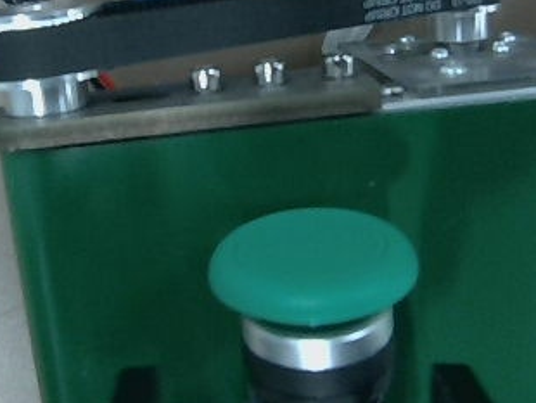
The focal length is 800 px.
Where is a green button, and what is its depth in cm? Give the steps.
Location: (299, 267)
Edge pixels: (210, 267), (417, 267)
Size in pixels = 417 - 210 = 207 px
Real size ~ 3.9 cm
Depth = focal length * real size / size in pixels = 800 * 3.9 / 207 = 15.1 cm
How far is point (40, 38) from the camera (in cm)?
15.4
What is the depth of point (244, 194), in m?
0.17
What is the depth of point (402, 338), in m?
0.18
